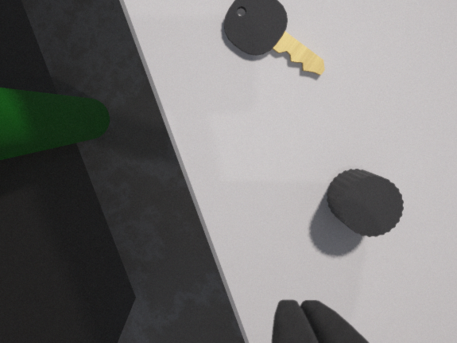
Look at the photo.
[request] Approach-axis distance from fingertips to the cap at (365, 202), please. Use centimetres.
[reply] ~6.0 cm.
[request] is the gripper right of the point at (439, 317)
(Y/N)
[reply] N.
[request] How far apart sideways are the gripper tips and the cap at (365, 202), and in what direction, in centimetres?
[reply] Right: 3.8 cm.
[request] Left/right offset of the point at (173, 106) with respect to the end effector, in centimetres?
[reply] Left: 3.9 cm.
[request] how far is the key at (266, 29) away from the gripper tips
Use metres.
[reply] ~0.116 m.
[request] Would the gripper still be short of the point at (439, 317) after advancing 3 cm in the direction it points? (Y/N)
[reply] Y.
